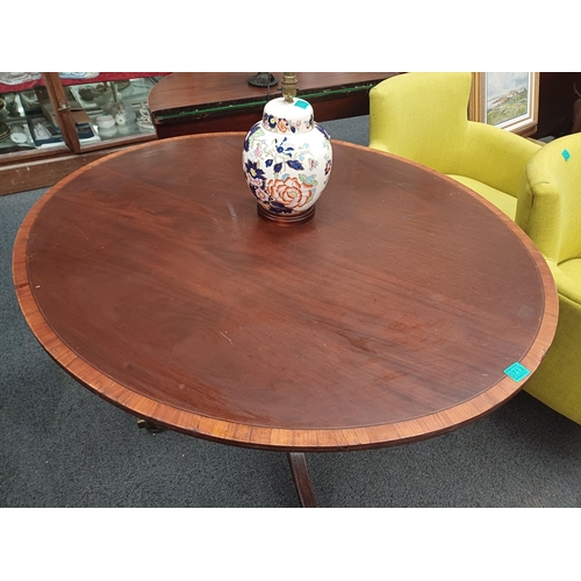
What's the ceramic ginger jar lamp's width?
[A] 21 cm
[B] 53 cm
[C] 84 cm
[D] 33 cm
Answer: A
Which of these is closer to the viewer: the armchair seat cushion located at <490, 194> or the oval mahogany table?
[A] the armchair seat cushion
[B] the oval mahogany table
Answer: B
What is the depth value of the ceramic ginger jar lamp?
[A] 362 cm
[B] 188 cm
Answer: B
